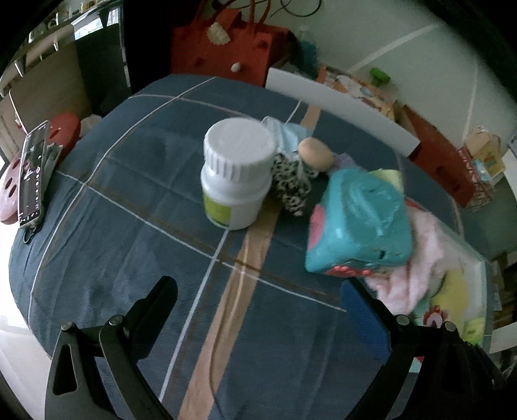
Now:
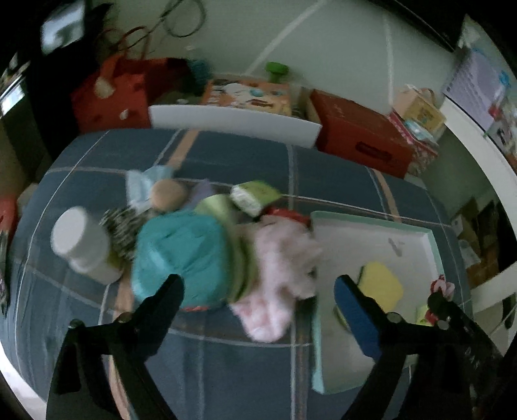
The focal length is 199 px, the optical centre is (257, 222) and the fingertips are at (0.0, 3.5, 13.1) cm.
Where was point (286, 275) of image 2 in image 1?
[439, 253]
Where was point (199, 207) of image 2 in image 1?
[382, 176]
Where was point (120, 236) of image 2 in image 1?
[286, 176]
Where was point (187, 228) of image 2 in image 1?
[384, 190]
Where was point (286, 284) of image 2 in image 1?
[438, 261]
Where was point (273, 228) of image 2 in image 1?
[427, 214]
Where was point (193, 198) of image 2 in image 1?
[339, 166]
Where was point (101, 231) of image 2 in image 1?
[271, 162]
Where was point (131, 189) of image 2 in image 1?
[276, 135]
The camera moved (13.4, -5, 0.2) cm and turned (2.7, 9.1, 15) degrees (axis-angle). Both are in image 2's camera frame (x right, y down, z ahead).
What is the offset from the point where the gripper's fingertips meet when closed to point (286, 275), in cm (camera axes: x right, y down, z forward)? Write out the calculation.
In image 1: (439, 253)
Lens distortion: too large to triangulate
Estimated depth ≈ 15.4 cm
Right of the camera = (x - centre x) * depth / focal length = (286 - 257) * 15.4 / 199 = 2.2 cm
Down from the camera = (y - centre y) * depth / focal length = (275 - 222) * 15.4 / 199 = 4.1 cm
Offset = (right, down, depth) - fingertips = (2.2, 4.1, 15.4) - (0.0, 3.5, 13.1) = (2.2, 0.6, 2.3) cm
Between the fingers? no
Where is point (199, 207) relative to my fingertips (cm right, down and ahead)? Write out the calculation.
In image 1: (382, 176)
Lens distortion: too large to triangulate
Estimated depth ≈ 18.6 cm
Right of the camera ≈ -5.6 cm
Down from the camera ≈ -1.4 cm
Offset = (right, down, depth) - fingertips = (-5.6, -1.4, 18.6) - (0.0, 3.5, 13.1) = (-5.6, -4.9, 5.5) cm
Between the fingers? no
